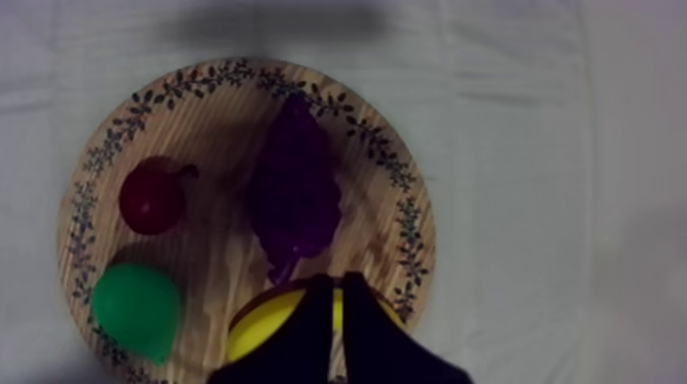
Can you tell me which is farther away, pixel <229, 73> or pixel <423, 169>?
=> Pixel <423, 169>
Can you tell me which is farther away, pixel <578, 82> or pixel <153, 252>?
=> Pixel <578, 82>
Can you tell me which is farther away, pixel <658, 75> or the banana @ <262, 320>?
=> Pixel <658, 75>
Can you tell me which is farther away, pixel <377, 179> or the grapes @ <295, 196>?
=> Pixel <377, 179>
Depth of pixel <23, 182> from the viewer?
=> About 22.9 centimetres
